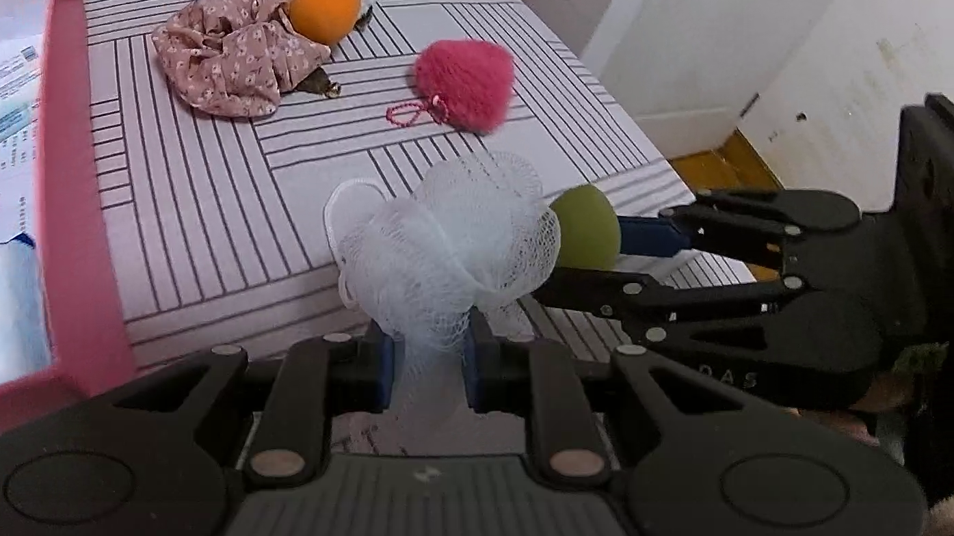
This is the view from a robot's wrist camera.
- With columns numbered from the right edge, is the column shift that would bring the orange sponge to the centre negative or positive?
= negative
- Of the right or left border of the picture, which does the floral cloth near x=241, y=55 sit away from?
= right
